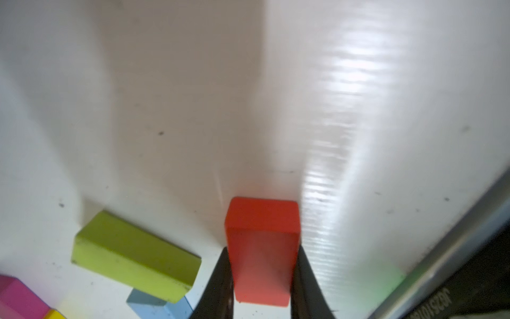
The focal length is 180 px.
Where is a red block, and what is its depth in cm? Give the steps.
Location: (263, 226)
Edge pixels: (228, 249), (297, 254)
Span in the image = sqrt((297 - 228)**2 + (254 - 249)**2) = 69 px
Actual span ~ 2.9 cm
Distance = focal length * actual span / span in the image = 180 * 2.9 / 69 = 7.6 cm
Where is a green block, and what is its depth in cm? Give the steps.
Location: (114, 249)
Edge pixels: (124, 283), (146, 232)
Span in the image = sqrt((146 - 124)**2 + (283 - 232)**2) = 56 px
Actual span ~ 2.9 cm
Distance = focal length * actual span / span in the image = 180 * 2.9 / 56 = 9.3 cm
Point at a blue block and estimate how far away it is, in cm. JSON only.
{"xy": [149, 307], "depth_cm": 11.7}
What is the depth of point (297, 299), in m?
0.078
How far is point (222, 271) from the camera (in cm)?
7.7
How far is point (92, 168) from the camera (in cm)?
8.0
